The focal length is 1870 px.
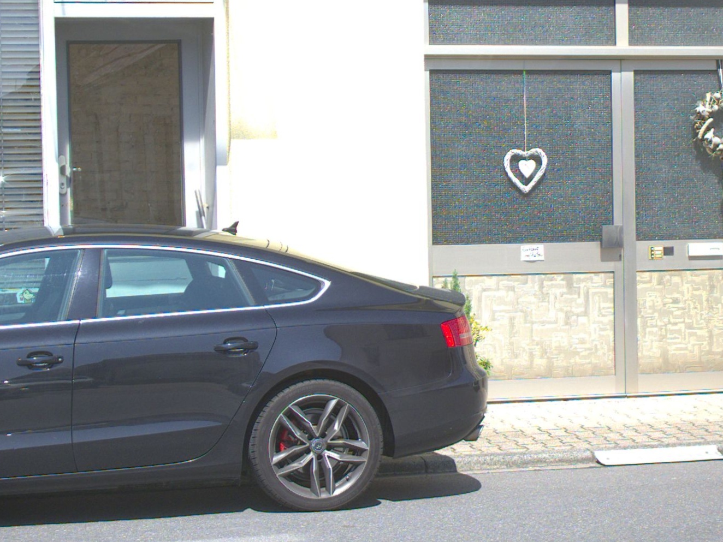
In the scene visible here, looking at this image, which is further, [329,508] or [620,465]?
[620,465]

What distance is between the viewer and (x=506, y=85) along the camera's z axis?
12.4 meters

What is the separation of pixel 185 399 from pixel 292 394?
0.53 metres

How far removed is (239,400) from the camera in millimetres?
8804

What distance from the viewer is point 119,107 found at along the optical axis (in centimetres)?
1556

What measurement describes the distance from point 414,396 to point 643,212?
389 centimetres

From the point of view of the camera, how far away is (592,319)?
12.6m

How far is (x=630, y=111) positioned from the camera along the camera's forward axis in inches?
498

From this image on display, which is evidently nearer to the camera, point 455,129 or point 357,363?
point 357,363

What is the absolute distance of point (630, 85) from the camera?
12617mm

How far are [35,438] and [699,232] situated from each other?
5.74 meters

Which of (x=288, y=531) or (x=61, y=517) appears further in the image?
(x=61, y=517)

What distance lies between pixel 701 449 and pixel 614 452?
1.78ft

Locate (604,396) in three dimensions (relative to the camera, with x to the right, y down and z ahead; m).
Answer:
(1.64, 0.84, 12.61)

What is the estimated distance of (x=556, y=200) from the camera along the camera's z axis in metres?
12.5

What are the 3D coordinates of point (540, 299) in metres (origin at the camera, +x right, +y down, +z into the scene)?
(1.20, 0.19, 12.49)

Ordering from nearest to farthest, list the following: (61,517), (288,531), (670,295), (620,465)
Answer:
1. (288,531)
2. (61,517)
3. (620,465)
4. (670,295)

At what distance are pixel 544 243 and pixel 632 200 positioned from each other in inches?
26.8

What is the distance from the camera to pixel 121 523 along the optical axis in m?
8.96

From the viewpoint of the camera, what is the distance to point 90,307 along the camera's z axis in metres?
8.75

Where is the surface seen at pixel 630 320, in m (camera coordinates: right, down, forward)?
(1.83, 0.33, 12.68)

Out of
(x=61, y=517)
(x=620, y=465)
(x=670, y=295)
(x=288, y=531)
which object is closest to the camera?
(x=288, y=531)

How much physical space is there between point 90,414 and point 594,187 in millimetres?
4989
